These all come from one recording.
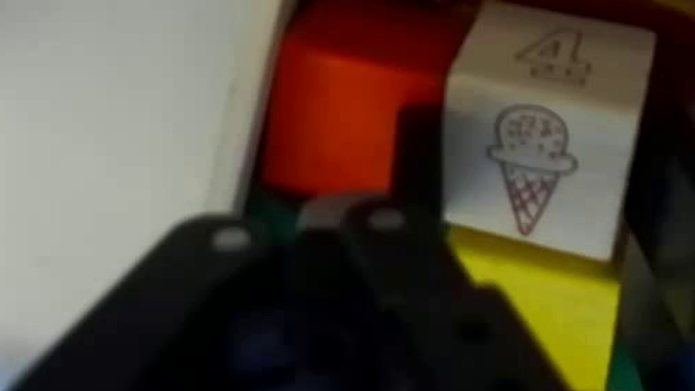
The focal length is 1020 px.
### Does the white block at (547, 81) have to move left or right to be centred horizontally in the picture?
Left

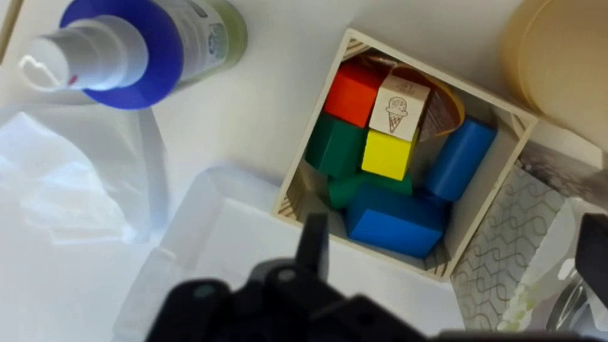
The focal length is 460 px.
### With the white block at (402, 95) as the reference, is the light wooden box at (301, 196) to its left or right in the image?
Left

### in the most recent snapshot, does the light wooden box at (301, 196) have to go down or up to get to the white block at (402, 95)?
Up

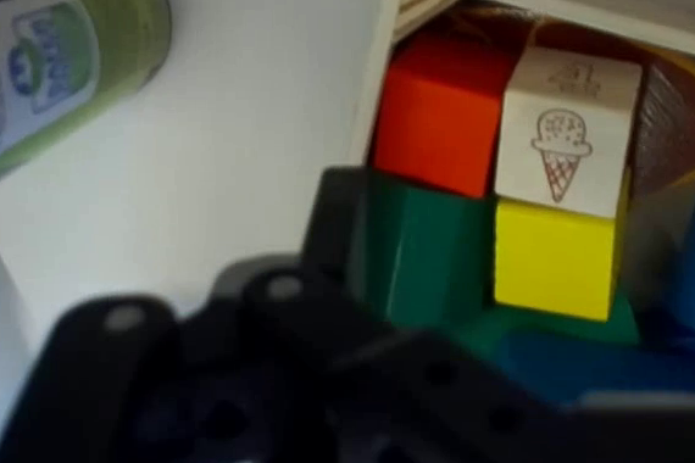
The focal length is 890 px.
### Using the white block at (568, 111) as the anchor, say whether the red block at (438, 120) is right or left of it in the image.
Left

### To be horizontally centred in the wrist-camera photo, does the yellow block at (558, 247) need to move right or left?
Left

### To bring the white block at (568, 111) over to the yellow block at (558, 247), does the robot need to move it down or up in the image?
Down

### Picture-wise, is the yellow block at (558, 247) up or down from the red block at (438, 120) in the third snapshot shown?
Down

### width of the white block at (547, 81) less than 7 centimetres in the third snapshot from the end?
Yes

